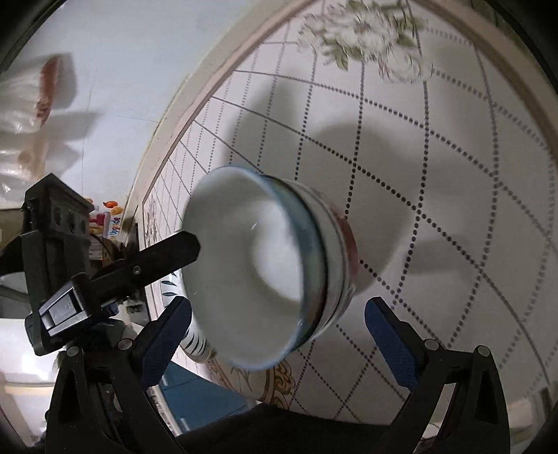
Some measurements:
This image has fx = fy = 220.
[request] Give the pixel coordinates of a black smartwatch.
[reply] I can't spot any black smartwatch.
[request] From where this photo was taken, how far away is the point at (169, 141)?
[reply] 43.1 centimetres
[request] Give the pixel coordinates of a plate.
[reply] (195, 344)
